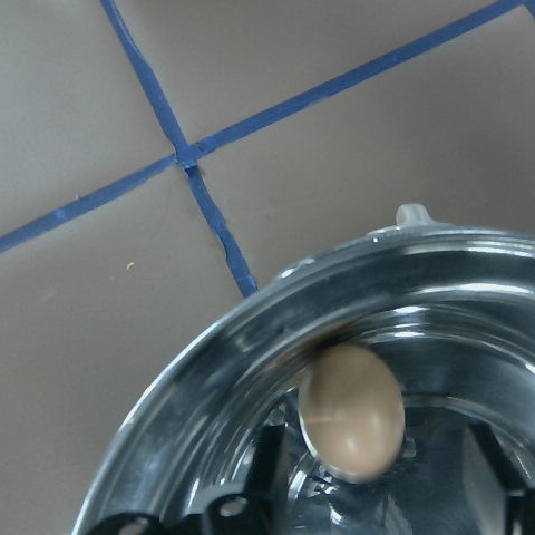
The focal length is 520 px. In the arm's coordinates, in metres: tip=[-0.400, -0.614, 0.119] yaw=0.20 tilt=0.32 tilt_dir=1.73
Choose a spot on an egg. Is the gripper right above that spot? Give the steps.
Egg: pixel (351, 412)
Spot straight below the gripper: (365, 439)
Error right in the picture ≈ -0.005 m
Error up in the picture ≈ 0.010 m
Picture right, in the arm's axes = (cos(yaw), sin(yaw)) = (cos(0.20), sin(0.20)) = (0.980, 0.199)
Picture up, in the arm's axes = (-sin(yaw), cos(yaw)) = (-0.199, 0.980)
Move = error right * picture right + error up * picture up = -0.005 * (0.980, 0.199) + 0.010 * (-0.199, 0.980) = (-0.007, 0.009) m
New position = tip + move = (-0.400, -0.614) + (-0.007, 0.009) = (-0.407, -0.605) m
Length of the move = sqrt((-0.007)^2 + 0.009^2) = 0.011 m
Lined up (within 0.02 m)? 0.011 < 0.02, so yes
